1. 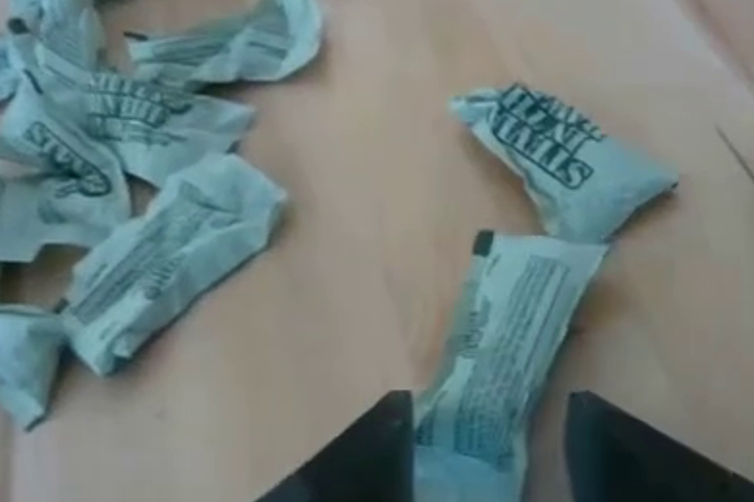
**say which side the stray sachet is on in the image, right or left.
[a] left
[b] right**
[b] right

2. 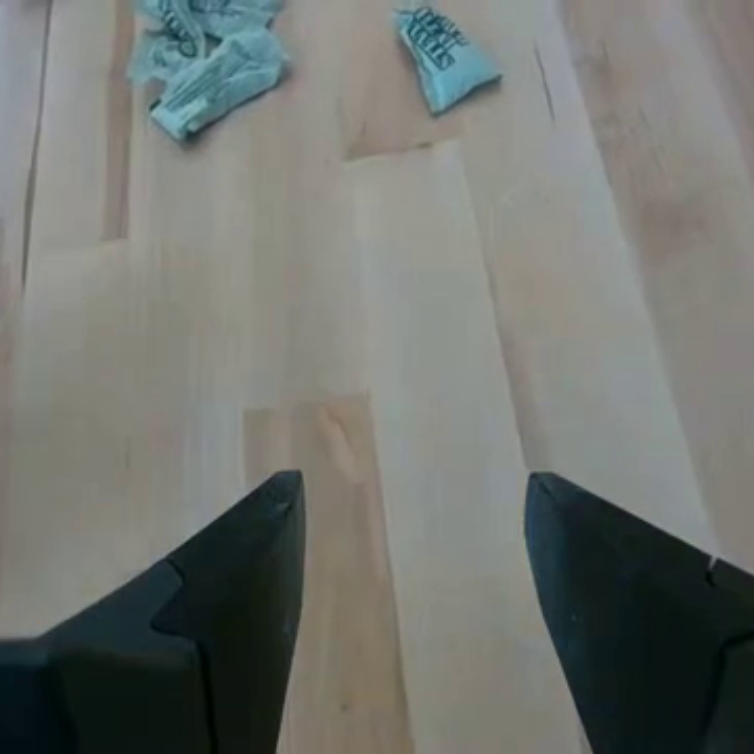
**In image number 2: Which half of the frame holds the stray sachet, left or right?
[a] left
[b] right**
[a] left

